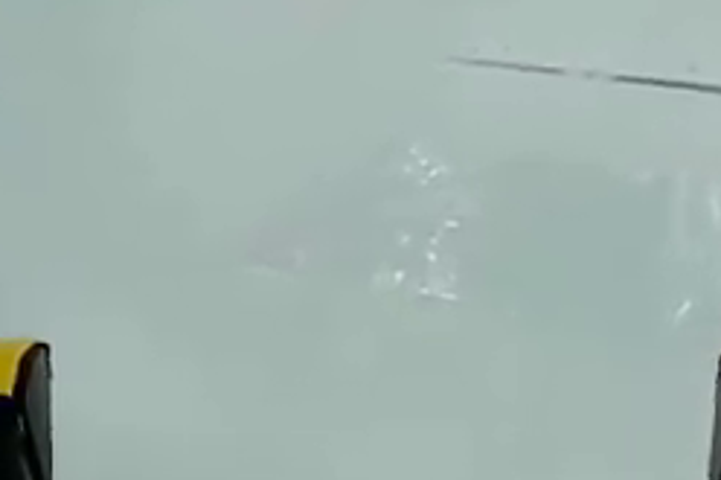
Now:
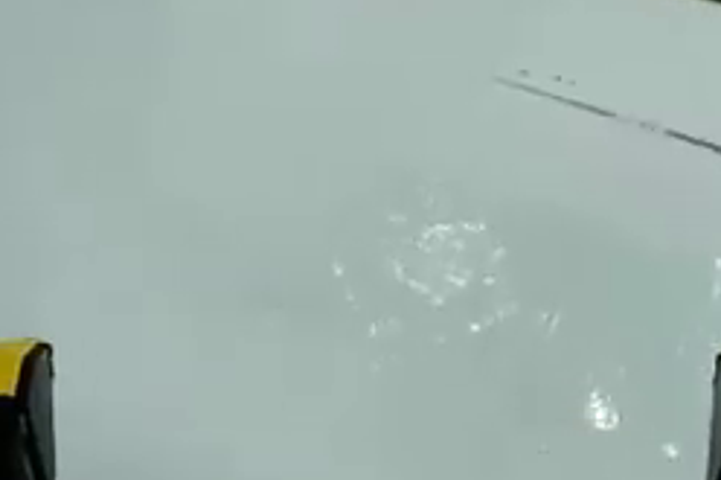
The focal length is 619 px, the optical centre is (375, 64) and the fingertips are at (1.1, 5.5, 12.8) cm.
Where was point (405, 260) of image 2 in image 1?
[385, 231]
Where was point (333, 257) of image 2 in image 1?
[319, 237]
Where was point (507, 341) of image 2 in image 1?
[495, 294]
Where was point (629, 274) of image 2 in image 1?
[602, 207]
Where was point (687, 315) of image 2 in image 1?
[664, 233]
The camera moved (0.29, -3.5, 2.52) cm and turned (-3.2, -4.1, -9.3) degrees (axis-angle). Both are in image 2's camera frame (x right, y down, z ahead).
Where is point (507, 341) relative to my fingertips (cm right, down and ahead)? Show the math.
Match in image 1: (495, 294)
Lens distortion: too large to triangulate
Depth ≈ 28.3 cm
Right of the camera ≈ 6.6 cm
Down from the camera ≈ 13.9 cm
Offset = (right, down, depth) - fingertips = (6.6, 13.9, 28.3) - (1.1, 5.5, 12.8) = (5.5, 8.4, 15.5) cm
Between the fingers? no
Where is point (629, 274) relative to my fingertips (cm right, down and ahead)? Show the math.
Match in image 1: (602, 207)
Lens distortion: too large to triangulate
Depth ≈ 33.6 cm
Right of the camera ≈ 15.3 cm
Down from the camera ≈ 12.7 cm
Offset = (right, down, depth) - fingertips = (15.3, 12.7, 33.6) - (1.1, 5.5, 12.8) = (14.2, 7.2, 20.8) cm
Between the fingers? no
